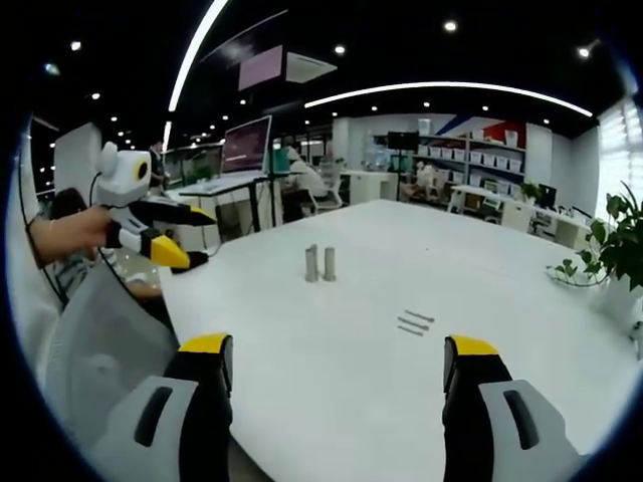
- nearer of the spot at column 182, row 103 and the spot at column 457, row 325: The spot at column 457, row 325.
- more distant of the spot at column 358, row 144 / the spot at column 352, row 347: The spot at column 358, row 144.
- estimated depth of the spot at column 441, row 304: 33.2 cm.
